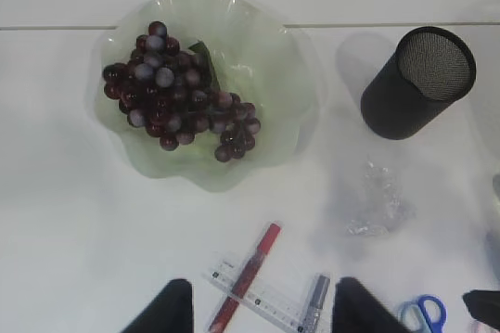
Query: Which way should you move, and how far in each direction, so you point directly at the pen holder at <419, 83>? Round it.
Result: right: 17 cm, then up: 0 cm
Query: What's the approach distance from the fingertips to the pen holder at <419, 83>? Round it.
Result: 40 cm
